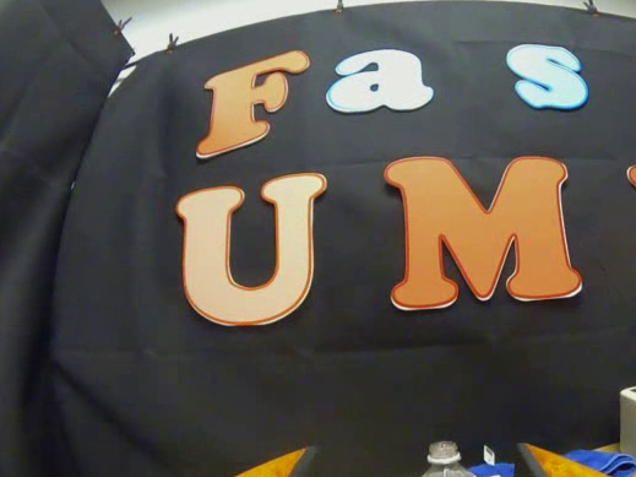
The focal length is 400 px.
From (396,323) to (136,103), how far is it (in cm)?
91.8

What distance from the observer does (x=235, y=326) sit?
678mm

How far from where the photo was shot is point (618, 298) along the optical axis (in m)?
0.583

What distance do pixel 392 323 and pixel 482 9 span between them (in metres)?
0.981

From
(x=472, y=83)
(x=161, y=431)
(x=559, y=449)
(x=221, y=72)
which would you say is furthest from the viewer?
(x=221, y=72)

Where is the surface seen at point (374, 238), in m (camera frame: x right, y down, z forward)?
(0.098, 0.000, 0.681)

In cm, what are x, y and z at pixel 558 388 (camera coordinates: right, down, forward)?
(43.3, 31.0, 56.9)

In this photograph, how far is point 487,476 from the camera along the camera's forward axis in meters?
0.504

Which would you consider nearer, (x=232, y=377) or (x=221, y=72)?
(x=232, y=377)

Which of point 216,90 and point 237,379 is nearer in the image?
point 237,379

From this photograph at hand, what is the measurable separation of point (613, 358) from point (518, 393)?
0.709 feet

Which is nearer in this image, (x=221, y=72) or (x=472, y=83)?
(x=472, y=83)

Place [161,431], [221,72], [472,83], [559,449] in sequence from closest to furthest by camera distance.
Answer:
1. [559,449]
2. [161,431]
3. [472,83]
4. [221,72]

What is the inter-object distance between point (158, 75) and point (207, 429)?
998mm

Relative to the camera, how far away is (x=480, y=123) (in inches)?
28.63

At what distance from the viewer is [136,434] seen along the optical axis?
652 millimetres

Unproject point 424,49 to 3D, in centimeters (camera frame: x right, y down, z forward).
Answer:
(22.3, -52.7, 82.4)

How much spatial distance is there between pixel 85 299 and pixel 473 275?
2.638 ft

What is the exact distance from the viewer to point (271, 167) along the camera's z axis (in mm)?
772

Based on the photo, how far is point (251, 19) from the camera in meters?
1.071

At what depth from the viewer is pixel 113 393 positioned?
677 millimetres

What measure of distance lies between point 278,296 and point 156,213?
13.73 inches

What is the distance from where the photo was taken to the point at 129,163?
0.861m
